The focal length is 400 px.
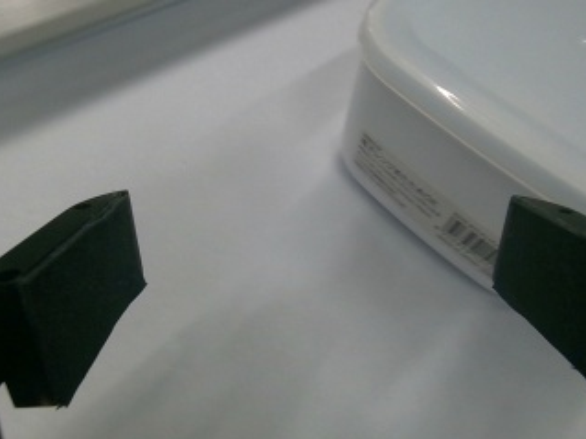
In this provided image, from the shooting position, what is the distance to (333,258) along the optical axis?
15.0 centimetres

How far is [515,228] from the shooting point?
0.288ft

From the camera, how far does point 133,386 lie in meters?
0.12

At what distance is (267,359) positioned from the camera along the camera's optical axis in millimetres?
127

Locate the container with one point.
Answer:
[524,118]

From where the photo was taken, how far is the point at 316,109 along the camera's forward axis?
192 millimetres

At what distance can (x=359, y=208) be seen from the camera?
6.41 inches

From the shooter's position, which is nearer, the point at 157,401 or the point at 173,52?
the point at 157,401

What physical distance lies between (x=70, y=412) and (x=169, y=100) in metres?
0.13

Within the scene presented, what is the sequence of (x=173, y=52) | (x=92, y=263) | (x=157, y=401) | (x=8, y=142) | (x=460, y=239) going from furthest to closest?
1. (x=173, y=52)
2. (x=8, y=142)
3. (x=460, y=239)
4. (x=157, y=401)
5. (x=92, y=263)

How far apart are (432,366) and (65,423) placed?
113mm

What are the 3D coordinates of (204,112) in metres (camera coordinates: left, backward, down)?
(0.041, -0.183, -0.049)

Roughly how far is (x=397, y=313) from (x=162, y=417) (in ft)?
0.27

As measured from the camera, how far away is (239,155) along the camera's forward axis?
0.563 ft

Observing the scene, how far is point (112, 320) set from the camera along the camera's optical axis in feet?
0.27

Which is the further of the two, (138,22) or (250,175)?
(138,22)

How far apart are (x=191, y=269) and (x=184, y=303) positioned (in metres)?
0.01

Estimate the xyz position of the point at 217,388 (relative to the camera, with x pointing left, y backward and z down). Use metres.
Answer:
(0.023, -0.121, 0.052)
